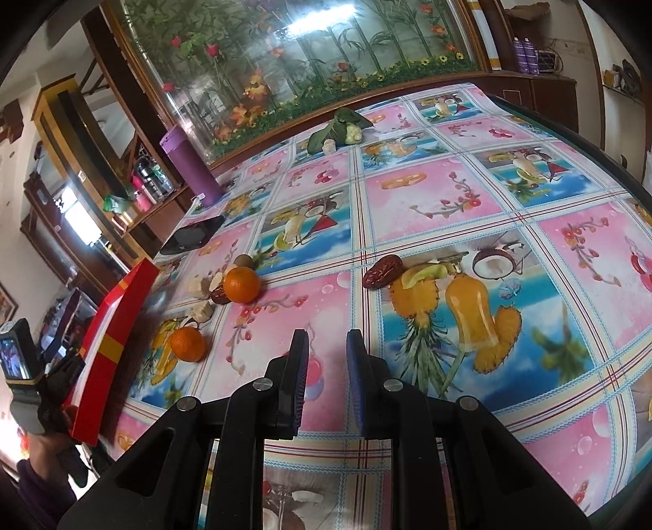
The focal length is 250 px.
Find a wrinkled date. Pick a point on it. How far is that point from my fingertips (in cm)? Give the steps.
Where the fingertips would meet: pixel (326, 341), depth ≈ 12.9 cm
Wrinkled date: pixel (388, 267), depth ≈ 17.0 cm
Forward = object depth - fingertip depth = 17.0 - 12.9 = 4.1 cm
Right of the fingertips ≈ 4.3 cm
Down from the fingertips ≈ -4.0 cm
Distance = √(forward² + right² + down²) = √(4.1² + 4.3² + (-4.0)²) = 7.2 cm
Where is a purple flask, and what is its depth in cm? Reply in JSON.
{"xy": [175, 142], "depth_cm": 43.8}
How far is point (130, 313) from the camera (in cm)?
21.9
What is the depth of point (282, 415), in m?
0.067
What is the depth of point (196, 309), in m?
0.234
